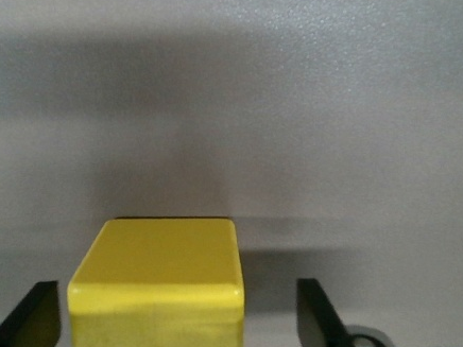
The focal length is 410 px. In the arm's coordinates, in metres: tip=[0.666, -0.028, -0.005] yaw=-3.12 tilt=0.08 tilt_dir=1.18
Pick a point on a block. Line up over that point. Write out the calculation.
Block: at (160, 276)
Where the gripper would land: (178, 288)
Error right in the picture: about -0.001 m
Error up in the picture: about 0.027 m
Picture right, in the arm's axes = (cos(yaw), sin(yaw)) = (cos(-3.12), sin(-3.12)) = (-1.000, -0.022)
Picture up, in the arm's axes = (-sin(yaw), cos(yaw)) = (0.022, -1.000)
Move = error right * picture right + error up * picture up = -0.001 * (-1.000, -0.022) + 0.027 * (0.022, -1.000) = (0.002, -0.027) m
New position = tip + move = (0.666, -0.028) + (0.002, -0.027) = (0.668, -0.055) m
Distance to move = sqrt(0.002^2 + (-0.027)^2) = 0.027 m
Lined up before moving (within 0.02 m)? 0.027 >= 0.02, so no
